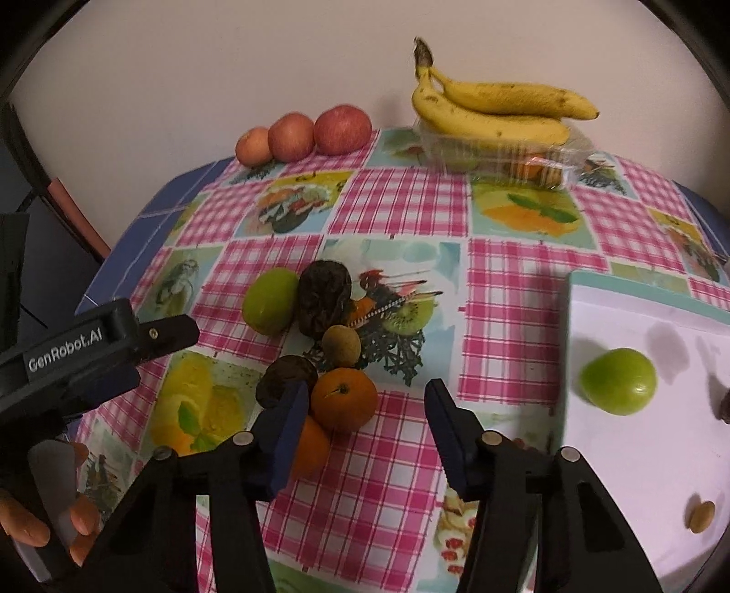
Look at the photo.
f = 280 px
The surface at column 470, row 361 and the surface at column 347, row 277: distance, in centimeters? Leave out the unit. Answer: 9.7
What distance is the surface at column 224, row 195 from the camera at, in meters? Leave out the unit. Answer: 0.349
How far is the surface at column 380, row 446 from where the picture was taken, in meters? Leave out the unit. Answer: 0.146
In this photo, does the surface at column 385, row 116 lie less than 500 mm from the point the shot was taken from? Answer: yes
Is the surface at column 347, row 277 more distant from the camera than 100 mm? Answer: yes
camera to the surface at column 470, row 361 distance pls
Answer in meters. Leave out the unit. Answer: 0.160
